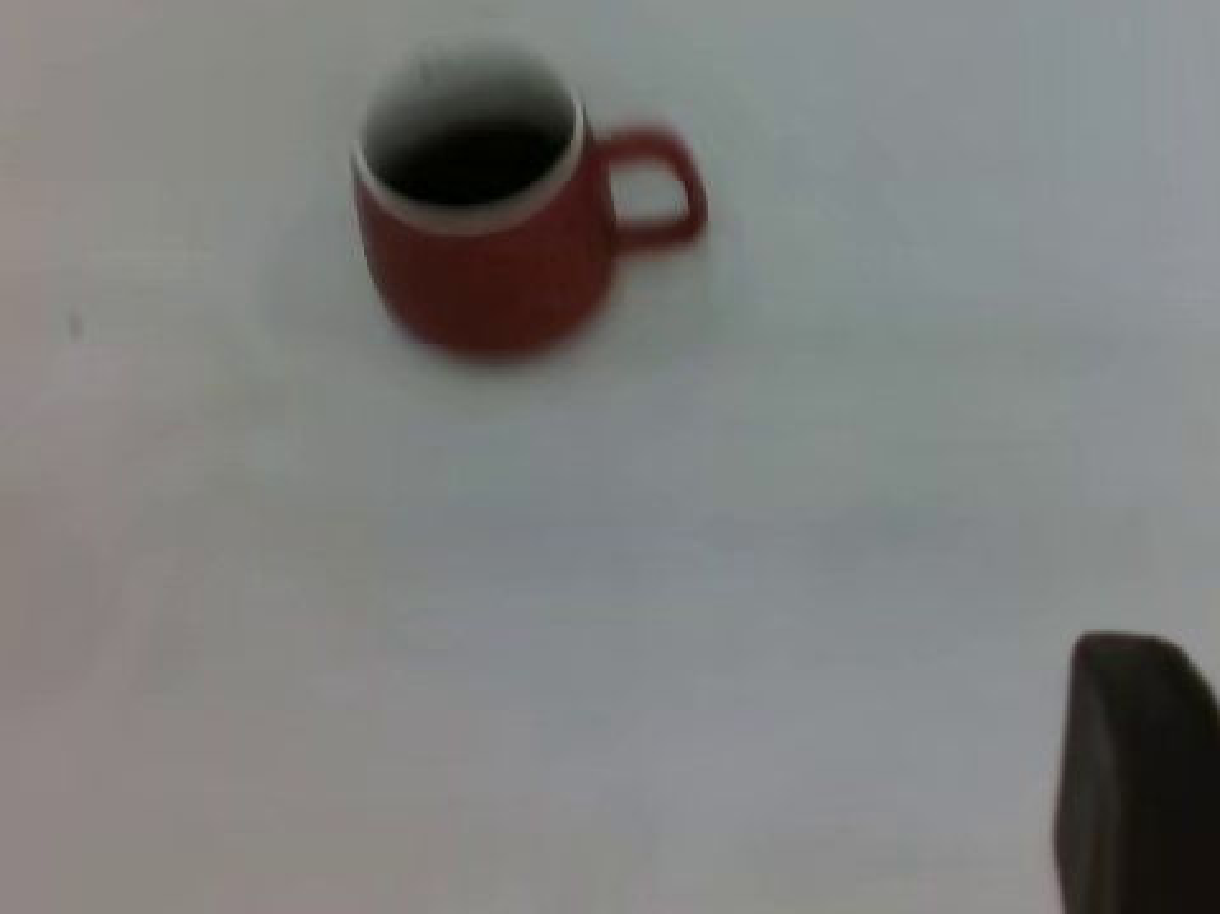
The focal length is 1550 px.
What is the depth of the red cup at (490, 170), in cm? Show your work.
Physical size ≈ 11.2 cm
Opposite edges: (415, 72), (597, 308)
Size in the image = √((597 − 415)² + (308 − 72)²) = 298 px
Distance from the camera = focal length × physical size / size in the image = 1550 × 11.2 / 298 = 58.3 cm
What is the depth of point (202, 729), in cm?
52.1
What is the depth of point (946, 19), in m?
0.704
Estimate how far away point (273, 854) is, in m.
0.500
